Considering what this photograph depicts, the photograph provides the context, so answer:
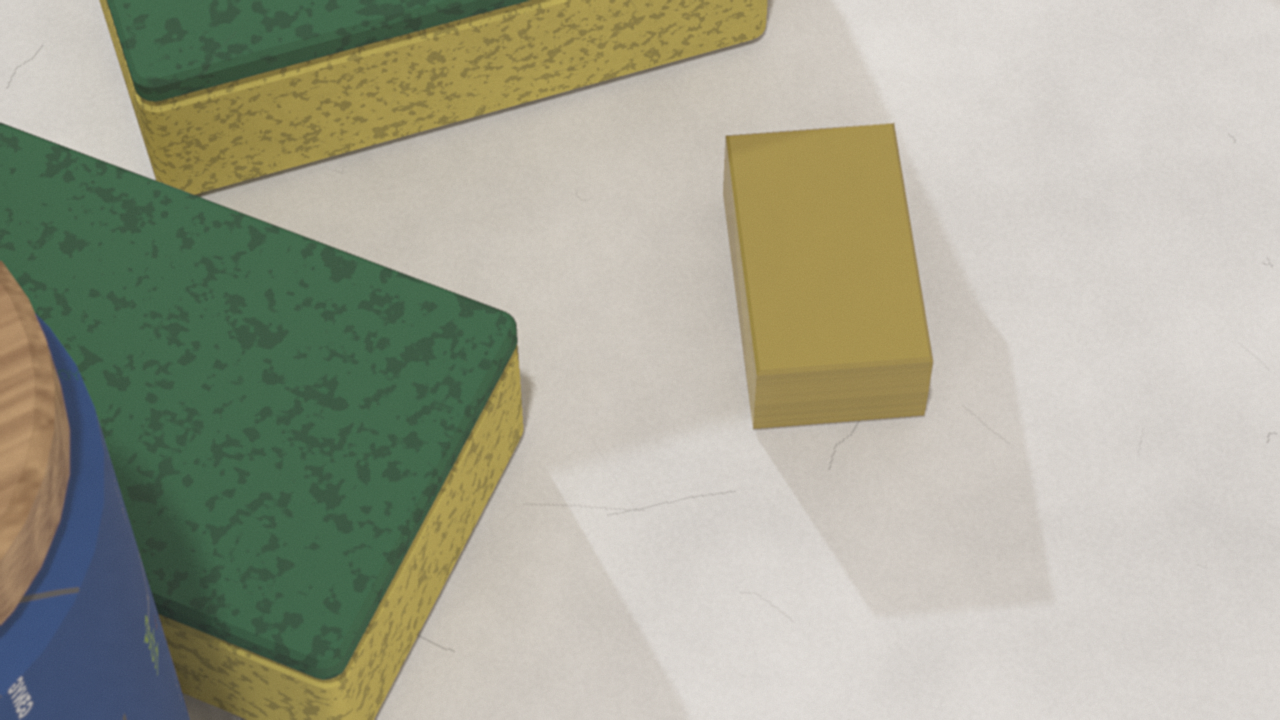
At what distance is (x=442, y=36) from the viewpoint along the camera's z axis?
1.707 feet

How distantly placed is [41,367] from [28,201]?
0.143m

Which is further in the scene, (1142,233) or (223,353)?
(1142,233)

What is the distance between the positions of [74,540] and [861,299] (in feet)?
0.582

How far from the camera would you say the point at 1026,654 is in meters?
0.492

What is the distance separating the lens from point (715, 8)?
540 millimetres

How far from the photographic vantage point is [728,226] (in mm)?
530

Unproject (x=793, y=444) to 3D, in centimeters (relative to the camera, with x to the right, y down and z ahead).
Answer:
(2.6, 1.4, 51.2)

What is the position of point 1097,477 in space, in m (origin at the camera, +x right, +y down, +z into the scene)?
(0.076, 0.020, 0.508)

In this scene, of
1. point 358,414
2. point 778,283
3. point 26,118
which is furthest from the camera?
point 26,118

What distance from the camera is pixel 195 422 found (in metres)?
0.472

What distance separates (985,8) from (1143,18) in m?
0.029

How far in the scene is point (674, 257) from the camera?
0.531 m

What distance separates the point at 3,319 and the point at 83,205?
0.449 feet

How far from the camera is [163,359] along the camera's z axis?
1.569 ft

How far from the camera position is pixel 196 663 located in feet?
1.548

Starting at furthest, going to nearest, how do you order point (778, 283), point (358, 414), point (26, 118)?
point (26, 118)
point (778, 283)
point (358, 414)

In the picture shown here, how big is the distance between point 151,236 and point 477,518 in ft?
0.230

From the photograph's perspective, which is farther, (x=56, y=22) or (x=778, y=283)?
(x=56, y=22)

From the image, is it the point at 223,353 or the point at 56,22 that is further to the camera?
the point at 56,22

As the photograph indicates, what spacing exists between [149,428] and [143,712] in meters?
0.078

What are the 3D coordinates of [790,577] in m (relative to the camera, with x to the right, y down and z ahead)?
(0.025, 0.036, 0.499)

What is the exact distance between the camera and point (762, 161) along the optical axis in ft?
1.699
